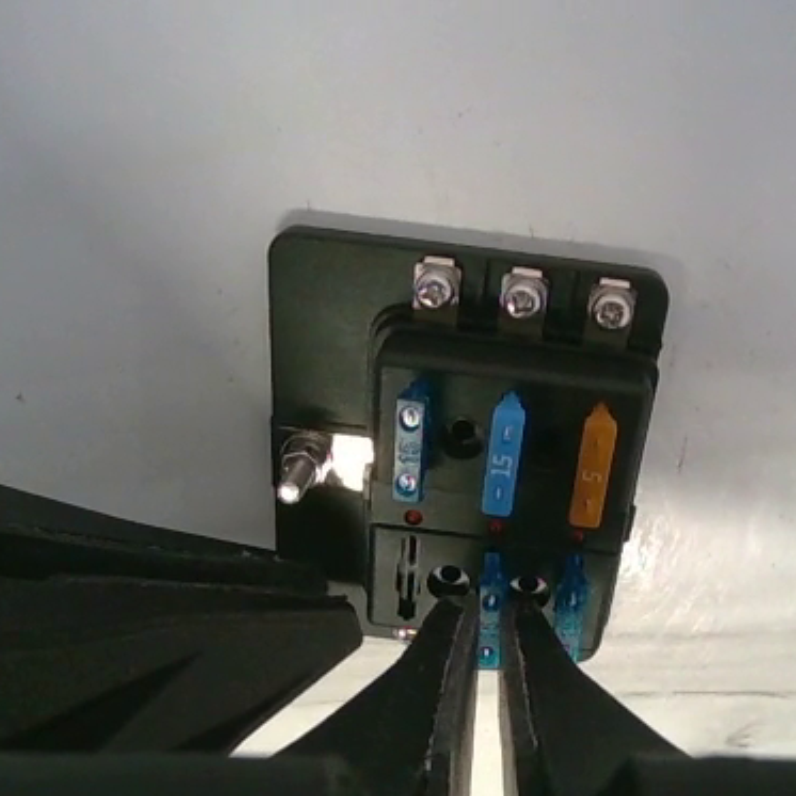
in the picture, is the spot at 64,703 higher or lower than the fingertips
lower

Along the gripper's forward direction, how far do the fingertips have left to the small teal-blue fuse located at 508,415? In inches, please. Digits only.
0.7

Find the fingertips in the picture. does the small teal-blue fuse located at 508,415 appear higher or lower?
higher

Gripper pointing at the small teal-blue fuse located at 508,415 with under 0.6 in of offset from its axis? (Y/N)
N

